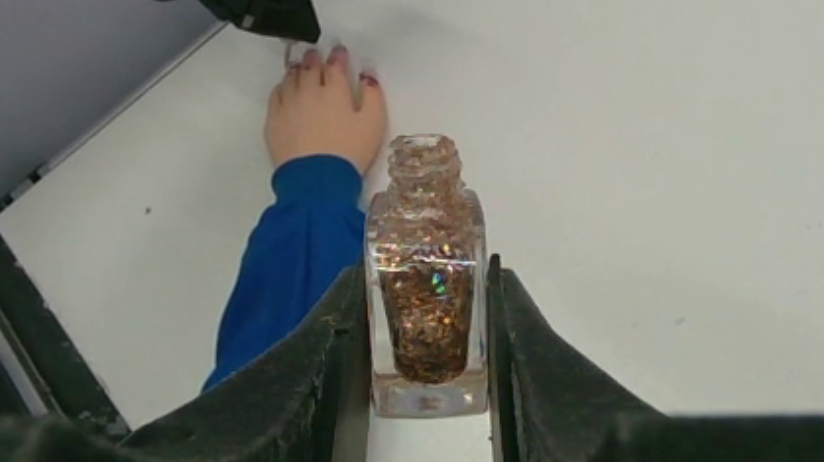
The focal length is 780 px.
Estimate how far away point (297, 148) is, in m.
0.52
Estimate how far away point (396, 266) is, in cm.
12.3
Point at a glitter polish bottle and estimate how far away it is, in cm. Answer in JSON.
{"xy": [427, 231], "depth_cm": 12.5}
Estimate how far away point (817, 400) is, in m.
0.38
